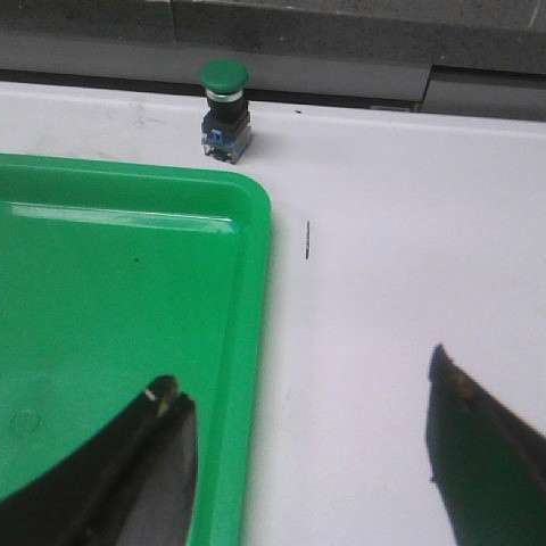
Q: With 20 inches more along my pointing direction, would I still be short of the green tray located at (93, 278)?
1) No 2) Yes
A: 1)
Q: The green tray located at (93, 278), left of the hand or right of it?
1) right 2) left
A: 2)
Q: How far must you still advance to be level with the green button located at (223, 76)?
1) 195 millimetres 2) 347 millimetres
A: 2)
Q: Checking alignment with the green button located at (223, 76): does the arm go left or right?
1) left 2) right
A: 1)
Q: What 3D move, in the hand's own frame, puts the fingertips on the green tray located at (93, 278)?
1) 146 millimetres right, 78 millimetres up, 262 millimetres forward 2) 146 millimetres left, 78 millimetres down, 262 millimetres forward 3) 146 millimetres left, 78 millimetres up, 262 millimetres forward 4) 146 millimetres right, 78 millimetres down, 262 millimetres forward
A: 2)
